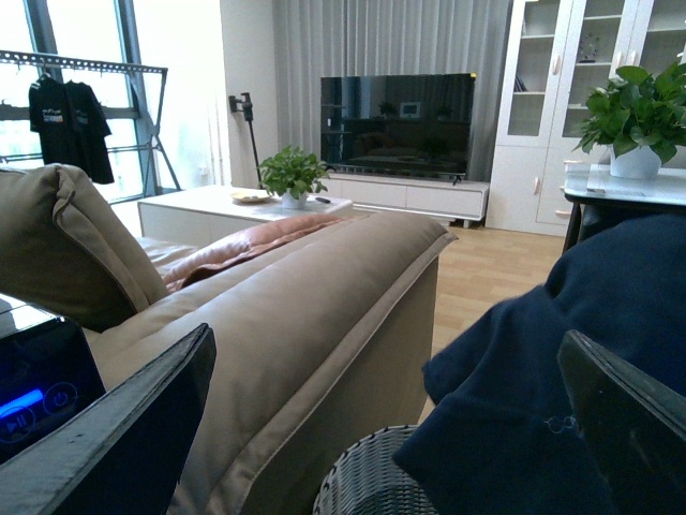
Query: How far away from the viewer does the beige sofa at 301,290 sit, in cm?
Result: 64.0 centimetres
Query: How far is the point at 286,288 from where the picture was taken, in cm?
Result: 63.6 centimetres
Query: camera to the woven basket at 364,482 distance pls
Answer in cm.
Result: 77.5 centimetres
Query: Give the depth of the point at 137,308 relative to the camera. Answer in cm.
Result: 65.5 centimetres
Query: Please compare the point at 661,464 and the point at 263,243 and say which is nearer to the camera.
Result: the point at 661,464
Query: Find the distance between the point at 154,435 and the camera. Answer in cm.
Result: 7.5 centimetres
Query: What's the straight distance from the woven basket at 364,482 over to the beige sofa at 301,290, in cm?
Result: 39.6 centimetres
Query: Determine whether the point at 74,258 is located at a distance greater than 100 centimetres from the camera. Write 1 for yes and 0 for no.
Result: 0
